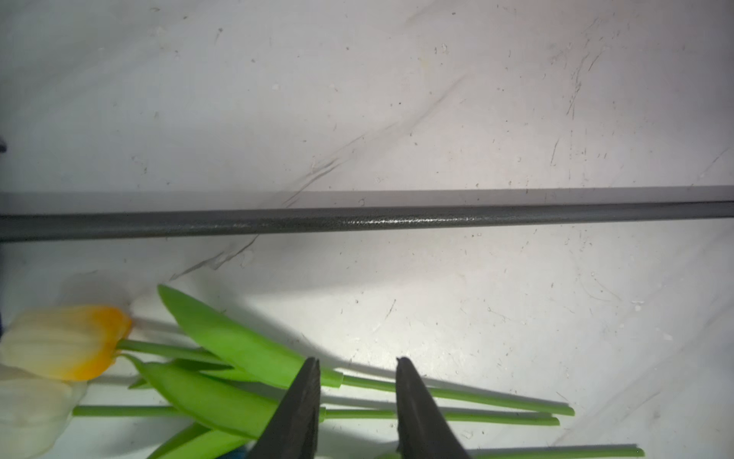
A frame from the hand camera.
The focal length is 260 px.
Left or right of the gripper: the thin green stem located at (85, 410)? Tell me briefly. In this image, the thin green stem located at (85, 410) sits on the gripper's left.
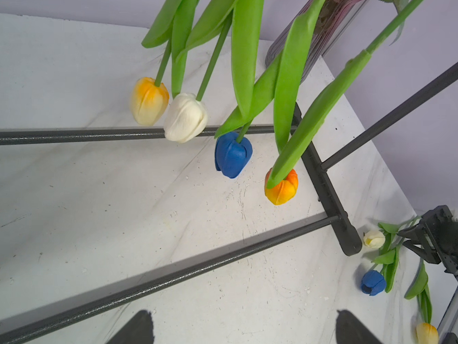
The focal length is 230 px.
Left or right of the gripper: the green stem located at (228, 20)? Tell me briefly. In this image, the green stem located at (228, 20) sits on the gripper's left.
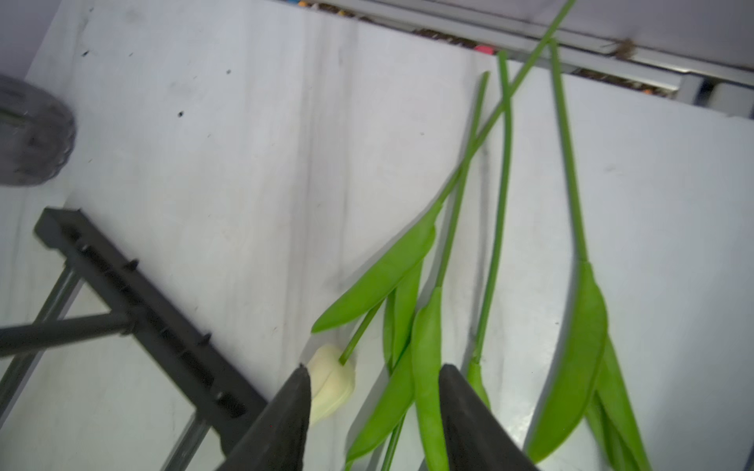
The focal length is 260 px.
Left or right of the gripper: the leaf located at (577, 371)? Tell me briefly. In this image, the leaf located at (577, 371) sits on the gripper's right.
